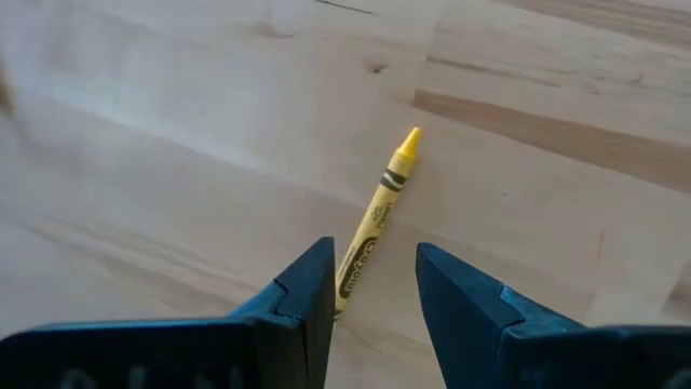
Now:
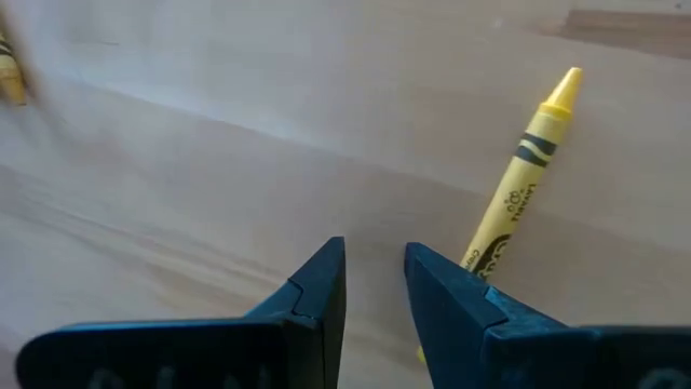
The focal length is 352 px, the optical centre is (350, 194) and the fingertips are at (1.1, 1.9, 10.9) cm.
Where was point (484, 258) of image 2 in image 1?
[358, 253]
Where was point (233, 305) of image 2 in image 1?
[177, 290]
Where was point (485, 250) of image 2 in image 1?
[359, 247]
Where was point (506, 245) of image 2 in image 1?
[374, 244]
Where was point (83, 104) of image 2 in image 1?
[53, 117]
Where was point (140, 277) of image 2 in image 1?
[94, 266]
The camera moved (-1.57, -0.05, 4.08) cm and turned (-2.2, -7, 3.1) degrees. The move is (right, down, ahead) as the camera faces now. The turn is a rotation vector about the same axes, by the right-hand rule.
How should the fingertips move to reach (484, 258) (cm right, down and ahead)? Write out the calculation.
In image 1: (358, 253)
Lens distortion: small
Corrected for the turn = (358, 253) rotated by (2.2, 7, -3.1) degrees = (404, 238)
Disparity in x = 404 - 484 = -80 px
Pixels from centre = 404 - 350 = 54 px
Depth = (focal length * move right - pixels from centre * move ahead) / disparity = (352 * (-1.57) - 54 * 4.08) / (-80) = (-552.64 - 220.32) / (-80) = -772.96 / (-80) = 9.7 cm
Right of the camera = (x - centre x) * depth / focal length = (484 - 350) * 9.7 / 352 = 3.7 cm
Down from the camera = (y - centre y) * depth / focal length = (258 - 194) * 9.7 / 352 = 1.8 cm
From the fingertips = (right, down, depth) - fingertips = (3.7, 1.8, 9.7) - (1.1, 1.9, 10.9) = (2.6, -0.1, -1.2) cm
Would the fingertips close on that exact spot? maybe
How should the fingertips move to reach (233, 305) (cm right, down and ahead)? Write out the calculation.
In image 1: (177, 290)
Lens distortion: small
Corrected for the turn = (177, 290) rotated by (2.2, 7, -3.1) degrees = (234, 279)
Disparity in y = 279 - 305 = -26 px
Pixels from centre = 279 - 194 = 85 px
Depth = (focal length * move down - pixels from centre * move ahead) / disparity = (352 * (-0.05) - 85 * 4.08) / (-26) = (-17.6 - 346.8) / (-26) = -364.4 / (-26) = 14.0 cm
Right of the camera = (x - centre x) * depth / focal length = (233 - 350) * 14.0 / 352 = -4.7 cm
Down from the camera = (y - centre y) * depth / focal length = (305 - 194) * 14.0 / 352 = 4.4 cm
From the fingertips = (right, down, depth) - fingertips = (-4.7, 4.4, 14.0) - (1.1, 1.9, 10.9) = (-5.8, 2.5, 3.1) cm
Would the fingertips close on that exact spot? no
